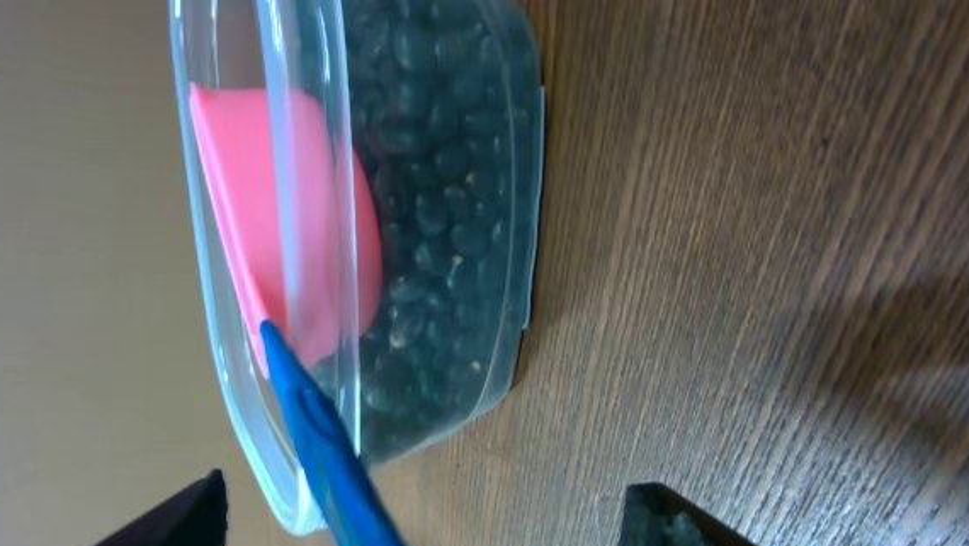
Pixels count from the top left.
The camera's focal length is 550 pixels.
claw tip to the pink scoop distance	6.0 centimetres
